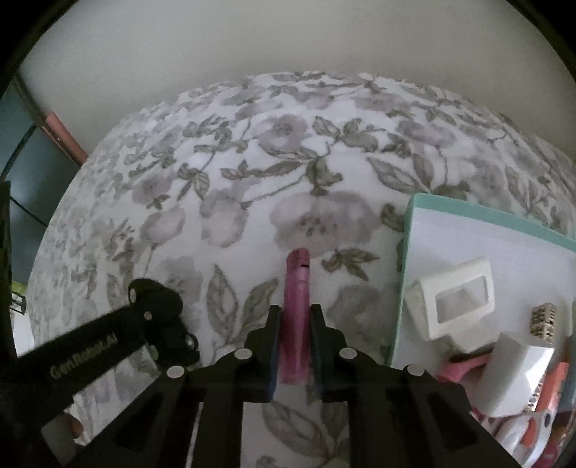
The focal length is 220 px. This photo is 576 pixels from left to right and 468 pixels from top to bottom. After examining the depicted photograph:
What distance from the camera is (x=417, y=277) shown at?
0.415ft

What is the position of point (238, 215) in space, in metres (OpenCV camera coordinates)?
(-0.044, -0.032, 0.178)

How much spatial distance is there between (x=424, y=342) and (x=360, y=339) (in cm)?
4.2

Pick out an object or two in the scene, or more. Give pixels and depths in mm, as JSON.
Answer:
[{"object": "pink tube", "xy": [297, 317], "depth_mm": 115}]

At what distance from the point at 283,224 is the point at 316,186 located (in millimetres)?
42

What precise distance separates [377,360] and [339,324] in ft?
0.108

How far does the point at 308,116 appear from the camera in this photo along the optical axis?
218 mm

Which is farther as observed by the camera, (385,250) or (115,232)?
(115,232)

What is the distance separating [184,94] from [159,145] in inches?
8.87

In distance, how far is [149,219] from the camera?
20.6cm

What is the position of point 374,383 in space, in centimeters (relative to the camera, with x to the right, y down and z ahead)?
(2.8, 4.4, 6.2)

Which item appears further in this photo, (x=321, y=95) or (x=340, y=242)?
(x=321, y=95)

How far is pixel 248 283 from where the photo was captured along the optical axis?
0.499ft

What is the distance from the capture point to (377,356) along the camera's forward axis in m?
0.116

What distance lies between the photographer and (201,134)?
0.254 metres

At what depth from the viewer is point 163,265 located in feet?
0.578

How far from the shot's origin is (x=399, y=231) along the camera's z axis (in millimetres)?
144
